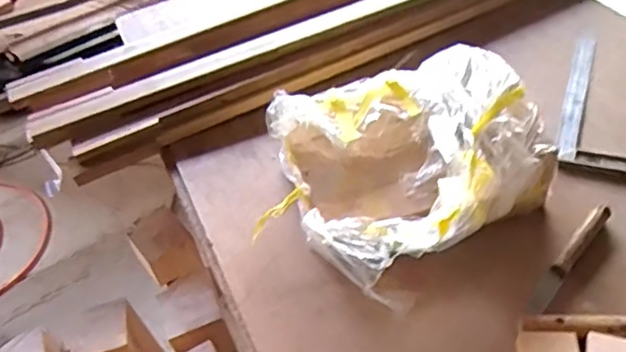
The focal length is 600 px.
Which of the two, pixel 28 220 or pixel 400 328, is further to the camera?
pixel 28 220

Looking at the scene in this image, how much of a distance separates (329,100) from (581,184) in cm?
36.6

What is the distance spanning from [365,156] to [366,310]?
225mm

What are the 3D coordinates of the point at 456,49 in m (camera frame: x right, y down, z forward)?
(0.204, -0.181, 0.857)

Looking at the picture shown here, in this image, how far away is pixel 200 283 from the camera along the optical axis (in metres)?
0.91

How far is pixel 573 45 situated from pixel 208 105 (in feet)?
2.00

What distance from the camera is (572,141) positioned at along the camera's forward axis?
34.20 inches

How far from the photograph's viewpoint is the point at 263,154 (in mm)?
944

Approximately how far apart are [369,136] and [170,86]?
0.37 m

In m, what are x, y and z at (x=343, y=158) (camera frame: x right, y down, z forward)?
(0.044, -0.024, 0.850)

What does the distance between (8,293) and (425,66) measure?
1.48 metres

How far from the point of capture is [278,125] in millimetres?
859

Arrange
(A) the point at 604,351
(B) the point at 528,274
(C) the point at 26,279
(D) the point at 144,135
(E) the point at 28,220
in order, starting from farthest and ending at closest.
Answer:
(E) the point at 28,220 → (C) the point at 26,279 → (D) the point at 144,135 → (B) the point at 528,274 → (A) the point at 604,351

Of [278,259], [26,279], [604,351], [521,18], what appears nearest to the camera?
[604,351]

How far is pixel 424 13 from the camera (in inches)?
42.86

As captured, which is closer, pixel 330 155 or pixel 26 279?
pixel 330 155

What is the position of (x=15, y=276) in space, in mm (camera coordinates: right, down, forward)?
(-927, 314, 1870)

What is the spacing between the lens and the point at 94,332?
87.2cm

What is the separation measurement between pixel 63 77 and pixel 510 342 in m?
0.91

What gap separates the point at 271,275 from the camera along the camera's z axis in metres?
0.79

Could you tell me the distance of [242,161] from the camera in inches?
36.95

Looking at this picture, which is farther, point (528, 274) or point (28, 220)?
point (28, 220)

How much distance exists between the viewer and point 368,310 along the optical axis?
0.73 meters
